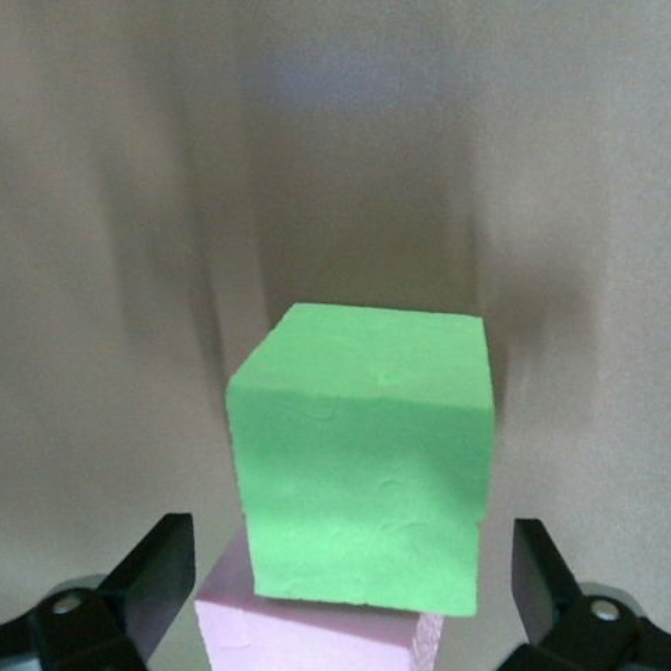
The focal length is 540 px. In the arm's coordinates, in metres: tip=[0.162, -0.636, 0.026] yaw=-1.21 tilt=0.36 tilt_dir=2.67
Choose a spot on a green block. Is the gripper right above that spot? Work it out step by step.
Green block: pixel (364, 469)
Where the gripper would land: (354, 546)
Gap right in the picture ≈ 0.014 m
Gap up in the picture ≈ 0.045 m
Picture right, in the arm's axes = (cos(yaw), sin(yaw)) = (cos(-1.21), sin(-1.21)) = (0.353, -0.936)
Picture up, in the arm's axes = (-sin(yaw), cos(yaw)) = (0.936, 0.353)
Move = gap right × picture right + gap up × picture up = 0.014 × (0.353, -0.936) + 0.045 × (0.936, 0.353) = (0.047, 0.003) m
New position = tip + move = (0.162, -0.636) + (0.047, 0.003) = (0.209, -0.633) m
Distance to move = √(0.047² + 0.003²) = 0.047 m
Lined up (within 0.02 m)? 0.047 ≥ 0.02, so no
